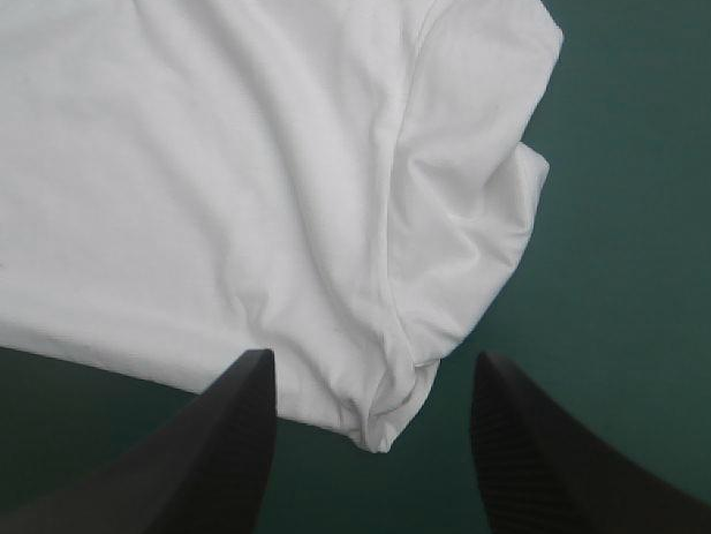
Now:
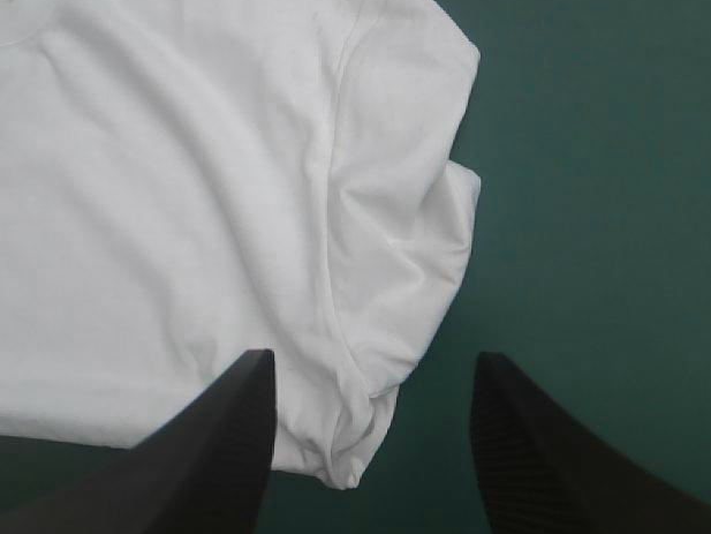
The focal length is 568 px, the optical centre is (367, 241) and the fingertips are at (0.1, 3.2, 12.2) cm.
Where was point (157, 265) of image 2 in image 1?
[217, 213]
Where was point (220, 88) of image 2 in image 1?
[298, 45]
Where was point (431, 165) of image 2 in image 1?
[501, 144]
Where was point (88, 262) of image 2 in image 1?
[150, 202]
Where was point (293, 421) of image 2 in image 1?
[334, 380]
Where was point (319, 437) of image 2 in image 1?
[359, 398]
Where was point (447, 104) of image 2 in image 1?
[525, 84]
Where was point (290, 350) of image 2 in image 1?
[339, 311]
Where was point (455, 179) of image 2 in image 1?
[523, 161]
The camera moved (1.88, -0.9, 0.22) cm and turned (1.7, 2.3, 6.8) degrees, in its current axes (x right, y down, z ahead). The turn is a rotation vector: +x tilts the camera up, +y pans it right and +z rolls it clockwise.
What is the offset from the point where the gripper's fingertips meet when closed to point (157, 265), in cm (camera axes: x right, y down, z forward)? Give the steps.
In image 1: (217, 213)
Lens distortion: small
Corrected for the turn = (217, 213) rotated by (-1.7, -2.3, -6.8) degrees = (191, 249)
Disparity in x = 191 - 157 = 34 px
Pixels from centre = 191 - 367 = -176 px
Depth = (focal length × move right - pixels from centre × move ahead) / disparity = (568 × 1.88 - (-176) × 0.22) / 34 = (1067.84 - (-38.72)) / 34 = 1106.56 / 34 = 32.5 cm
Right of the camera = (x - centre x) × depth / focal length = (157 - 367) × 32.5 / 568 = -12.0 cm
Down from the camera = (y - centre y) × depth / focal length = (265 - 241) × 32.5 / 568 = 1.4 cm
From the fingertips = (right, down, depth) - fingertips = (-12.0, 1.4, 32.5) - (0.1, 3.2, 12.2) = (-12.1, -1.8, 20.3) cm
Between the fingers? no
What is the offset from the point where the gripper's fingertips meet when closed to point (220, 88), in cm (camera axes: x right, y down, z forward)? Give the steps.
In image 1: (298, 45)
Lens distortion: small
Corrected for the turn = (298, 45) rotated by (-1.7, -2.3, -6.8) degrees = (254, 73)
Disparity in x = 254 - 220 = 34 px
Pixels from centre = 254 - 367 = -113 px
Depth = (focal length × move right - pixels from centre × move ahead) / disparity = (568 × 1.88 - (-113) × 0.22) / 34 = (1067.84 - (-24.86)) / 34 = 1092.7 / 34 = 32.1 cm
Right of the camera = (x - centre x) × depth / focal length = (220 - 367) × 32.1 / 568 = -8.3 cm
Down from the camera = (y - centre y) × depth / focal length = (88 - 241) × 32.1 / 568 = -8.6 cm
From the fingertips = (right, down, depth) - fingertips = (-8.3, -8.6, 32.1) - (0.1, 3.2, 12.2) = (-8.4, -11.8, 19.9) cm
Between the fingers? no
